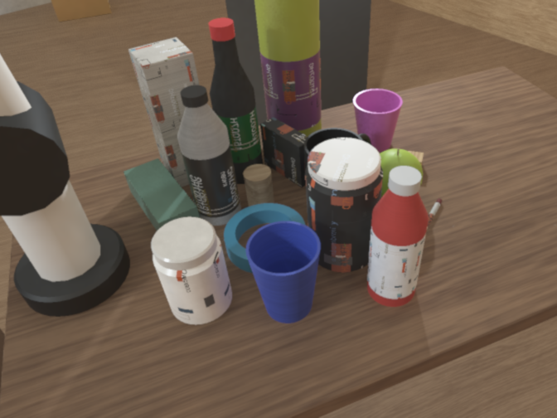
Calculate the distance from the jar seen at 343,201 to the box seen at 284,150. [cm] No need to be exact. Answer: About 22 cm.
From the spot at pixel 354,250, how far is the cup seen at 282,257 (cm)? No need to be exact. Answer: About 8 cm.
Tell me the distance between the camera and the jar seen at 343,201. [cm] No need to be exact. Answer: About 50 cm.
What's the distance from my viewpoint to the cup seen at 282,257 (cm)? No need to be exact. Answer: About 54 cm.
Estimate how far the spot at pixel 191,103 lies from the spot at pixel 291,392 in the physical scene. [cm] No need to be exact. Answer: About 33 cm.
Which is at a greater distance from the camera, the spot at pixel 396,332 or the box seen at 284,150? Answer: The box seen at 284,150.
Range to the spot at pixel 533,273 (cm)? No need to be exact. Answer: About 56 cm.
